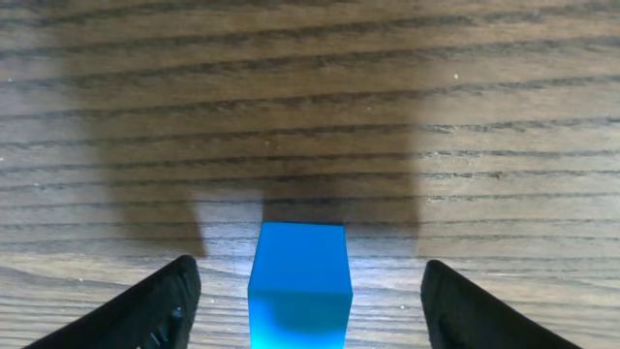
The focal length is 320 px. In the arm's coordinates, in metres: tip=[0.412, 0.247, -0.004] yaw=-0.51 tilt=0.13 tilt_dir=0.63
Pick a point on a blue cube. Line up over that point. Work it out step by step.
Blue cube: pixel (301, 280)
Where the gripper would land: (311, 271)
Error right in the picture ≈ -0.003 m
Error up in the picture ≈ 0.011 m (measured in the arm's xy plane; from this camera angle, the point appears below the landing spot)
Picture right, in the arm's axes = (cos(yaw), sin(yaw)) = (cos(-0.51), sin(-0.51)) = (0.873, -0.488)
Picture up, in the arm's axes = (-sin(yaw), cos(yaw)) = (0.488, 0.873)
Move = error right × picture right + error up × picture up = -0.003 × (0.873, -0.488) + 0.011 × (0.488, 0.873) = (0.003, 0.011) m
Target = tip + move = (0.412, 0.247) + (0.003, 0.011) = (0.415, 0.258) m
Distance to move = √(0.003² + 0.011²) = 0.011 m
Lined up to begin with (within 0.02 m)? 0.011 < 0.02, so yes
